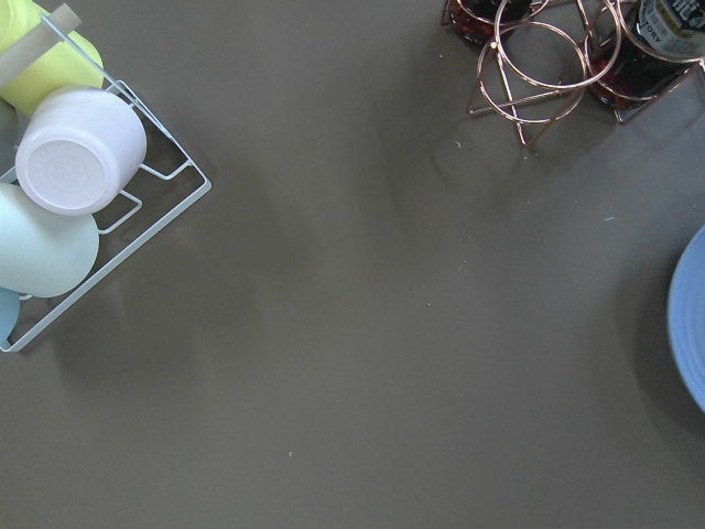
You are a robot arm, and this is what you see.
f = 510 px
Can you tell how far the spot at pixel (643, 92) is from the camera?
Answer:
about 408 mm
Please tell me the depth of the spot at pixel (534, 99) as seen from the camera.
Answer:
about 461 mm
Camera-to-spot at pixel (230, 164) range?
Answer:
about 462 mm
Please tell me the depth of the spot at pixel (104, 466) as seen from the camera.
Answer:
about 431 mm
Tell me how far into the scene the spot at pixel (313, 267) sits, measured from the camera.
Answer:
about 448 mm
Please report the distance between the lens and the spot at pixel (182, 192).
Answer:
about 459 mm
